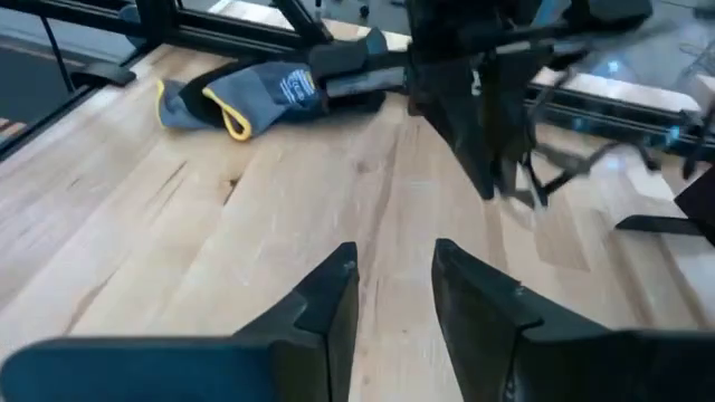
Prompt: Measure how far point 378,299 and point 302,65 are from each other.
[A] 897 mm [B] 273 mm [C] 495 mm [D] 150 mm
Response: [B]

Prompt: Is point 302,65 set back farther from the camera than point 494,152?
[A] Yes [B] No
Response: [A]

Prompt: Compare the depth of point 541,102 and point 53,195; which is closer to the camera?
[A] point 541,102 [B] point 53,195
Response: [B]

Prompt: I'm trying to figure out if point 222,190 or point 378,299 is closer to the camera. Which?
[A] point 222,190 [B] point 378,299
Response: [B]

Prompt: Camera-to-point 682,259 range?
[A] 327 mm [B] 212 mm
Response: [A]

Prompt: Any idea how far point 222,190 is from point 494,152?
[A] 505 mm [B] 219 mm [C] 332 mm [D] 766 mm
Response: [B]

